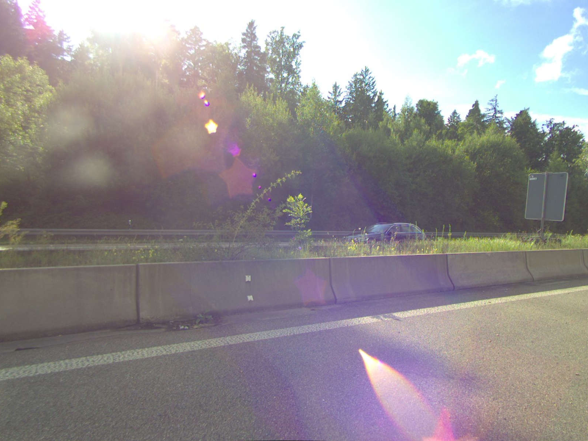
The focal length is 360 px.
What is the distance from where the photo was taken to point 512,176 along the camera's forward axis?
45956 millimetres

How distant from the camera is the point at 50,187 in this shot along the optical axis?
78.8ft

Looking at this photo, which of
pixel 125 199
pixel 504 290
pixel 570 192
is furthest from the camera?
pixel 570 192

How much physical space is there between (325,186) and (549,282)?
2346cm

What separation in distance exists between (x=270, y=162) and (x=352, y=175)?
9.07 m

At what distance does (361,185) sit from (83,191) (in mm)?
23330

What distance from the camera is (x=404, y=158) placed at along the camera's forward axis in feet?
125

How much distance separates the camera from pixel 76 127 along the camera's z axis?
2261cm

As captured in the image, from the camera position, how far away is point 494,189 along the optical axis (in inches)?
1774

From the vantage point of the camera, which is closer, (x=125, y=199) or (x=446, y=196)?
(x=125, y=199)

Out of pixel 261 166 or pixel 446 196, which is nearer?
pixel 261 166

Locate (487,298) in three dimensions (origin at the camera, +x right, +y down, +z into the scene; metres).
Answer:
(3.93, 1.52, 7.42)

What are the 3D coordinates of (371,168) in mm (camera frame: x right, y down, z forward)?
(7377, -4800, 34873)

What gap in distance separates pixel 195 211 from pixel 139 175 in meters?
5.64

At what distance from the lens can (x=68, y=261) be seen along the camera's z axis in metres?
5.24

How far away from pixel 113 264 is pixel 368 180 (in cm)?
3558

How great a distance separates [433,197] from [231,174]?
2408 centimetres

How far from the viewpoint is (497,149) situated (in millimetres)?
46802

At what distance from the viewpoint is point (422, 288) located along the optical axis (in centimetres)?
816

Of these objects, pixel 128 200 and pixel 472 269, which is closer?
pixel 472 269

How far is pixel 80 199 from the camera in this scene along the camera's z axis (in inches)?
890

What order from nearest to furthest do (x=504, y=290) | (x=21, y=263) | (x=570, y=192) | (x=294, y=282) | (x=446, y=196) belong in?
(x=21, y=263), (x=294, y=282), (x=504, y=290), (x=446, y=196), (x=570, y=192)

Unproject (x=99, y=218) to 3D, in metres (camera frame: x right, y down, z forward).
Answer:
(-13.15, -0.14, 24.20)
